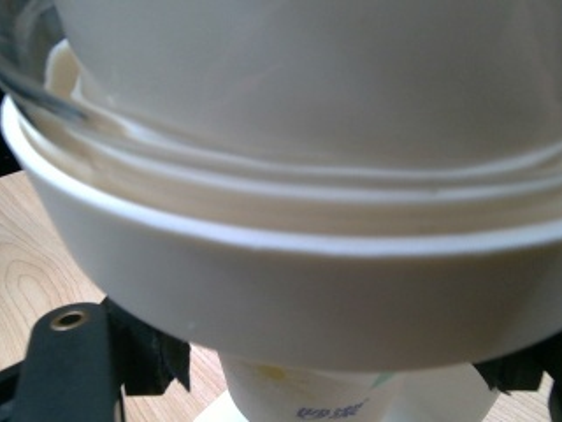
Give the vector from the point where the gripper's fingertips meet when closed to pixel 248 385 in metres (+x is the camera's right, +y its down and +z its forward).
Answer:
(-0.018, 0.033, -0.027)

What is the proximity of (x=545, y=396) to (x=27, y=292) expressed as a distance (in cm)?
33.3

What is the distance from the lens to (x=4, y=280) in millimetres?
278

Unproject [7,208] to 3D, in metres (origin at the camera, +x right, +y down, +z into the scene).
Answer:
(-0.249, -0.002, 0.348)

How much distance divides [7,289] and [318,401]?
277 millimetres

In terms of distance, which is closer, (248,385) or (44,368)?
(44,368)

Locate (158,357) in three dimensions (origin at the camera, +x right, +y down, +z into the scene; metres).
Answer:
(-0.023, 0.027, 0.071)

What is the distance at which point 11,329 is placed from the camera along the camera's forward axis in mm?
244

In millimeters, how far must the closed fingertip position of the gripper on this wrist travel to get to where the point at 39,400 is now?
77

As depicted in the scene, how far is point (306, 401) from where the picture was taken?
81 millimetres

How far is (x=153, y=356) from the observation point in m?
0.071

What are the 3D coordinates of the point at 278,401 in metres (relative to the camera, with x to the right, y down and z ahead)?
(-0.001, 0.042, 0.083)

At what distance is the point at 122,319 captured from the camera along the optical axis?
70 mm

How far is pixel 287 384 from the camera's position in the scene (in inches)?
3.06

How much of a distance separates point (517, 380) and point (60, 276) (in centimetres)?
29.4

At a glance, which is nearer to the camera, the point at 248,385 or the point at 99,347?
the point at 99,347

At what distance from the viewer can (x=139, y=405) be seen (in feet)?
0.672

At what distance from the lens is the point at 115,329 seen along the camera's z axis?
0.219 ft

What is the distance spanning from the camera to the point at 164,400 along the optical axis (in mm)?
207

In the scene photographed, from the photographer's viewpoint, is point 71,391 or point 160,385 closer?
point 71,391

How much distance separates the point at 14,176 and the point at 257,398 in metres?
0.414

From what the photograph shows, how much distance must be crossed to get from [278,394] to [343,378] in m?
0.016
